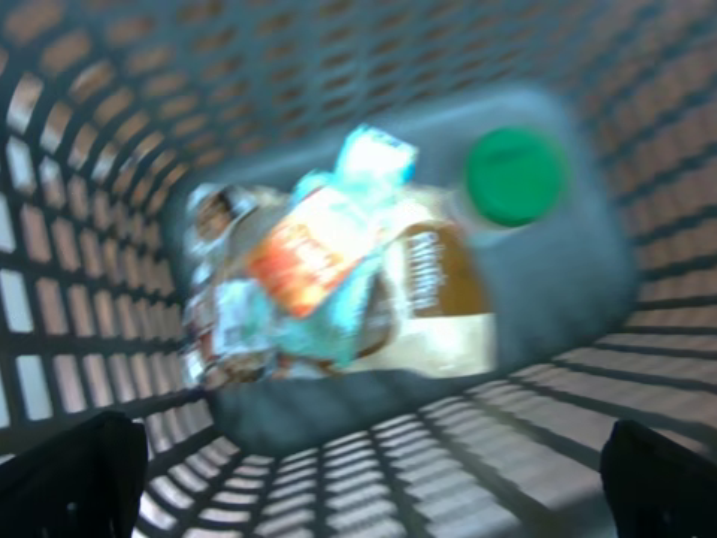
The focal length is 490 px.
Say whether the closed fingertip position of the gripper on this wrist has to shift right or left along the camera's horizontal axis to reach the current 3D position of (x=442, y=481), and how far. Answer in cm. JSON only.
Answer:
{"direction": "right", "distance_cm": 3.7}

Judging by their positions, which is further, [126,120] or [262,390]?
[262,390]

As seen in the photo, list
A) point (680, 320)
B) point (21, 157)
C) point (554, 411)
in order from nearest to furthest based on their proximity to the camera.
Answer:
point (21, 157), point (554, 411), point (680, 320)

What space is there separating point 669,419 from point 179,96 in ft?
1.03

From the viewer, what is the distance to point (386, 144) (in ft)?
1.24

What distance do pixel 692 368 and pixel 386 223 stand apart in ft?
0.67

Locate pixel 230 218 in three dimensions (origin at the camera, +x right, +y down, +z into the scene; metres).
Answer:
(-0.095, -0.037, 0.363)

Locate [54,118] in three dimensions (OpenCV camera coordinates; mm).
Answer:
(-159, -79, 256)

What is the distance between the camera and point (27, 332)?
7.76 inches

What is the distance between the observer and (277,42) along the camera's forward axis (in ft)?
0.94

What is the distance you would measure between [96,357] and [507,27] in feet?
1.09

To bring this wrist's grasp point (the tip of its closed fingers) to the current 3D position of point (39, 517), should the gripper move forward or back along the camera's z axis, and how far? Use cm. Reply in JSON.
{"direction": "back", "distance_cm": 2.4}

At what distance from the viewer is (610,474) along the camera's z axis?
93 mm

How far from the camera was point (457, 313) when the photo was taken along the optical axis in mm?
353

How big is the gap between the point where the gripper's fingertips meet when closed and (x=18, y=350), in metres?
0.16

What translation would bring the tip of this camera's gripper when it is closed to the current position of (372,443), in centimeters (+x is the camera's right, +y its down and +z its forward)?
(0.8, 7.8, 21.7)

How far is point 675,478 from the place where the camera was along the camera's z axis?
0.239ft

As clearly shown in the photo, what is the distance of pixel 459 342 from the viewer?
0.35 meters

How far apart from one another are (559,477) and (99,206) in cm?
28.0

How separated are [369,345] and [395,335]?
2.1 cm

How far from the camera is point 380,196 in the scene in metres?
0.37

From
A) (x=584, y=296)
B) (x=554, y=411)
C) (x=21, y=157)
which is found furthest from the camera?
(x=584, y=296)

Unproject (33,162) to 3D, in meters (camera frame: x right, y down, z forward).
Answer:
(-0.159, -0.052, 0.239)

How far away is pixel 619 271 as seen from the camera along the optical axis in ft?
1.30

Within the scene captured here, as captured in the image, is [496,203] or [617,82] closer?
[496,203]

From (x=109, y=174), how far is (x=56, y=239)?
8.0cm

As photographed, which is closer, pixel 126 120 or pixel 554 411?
pixel 554 411
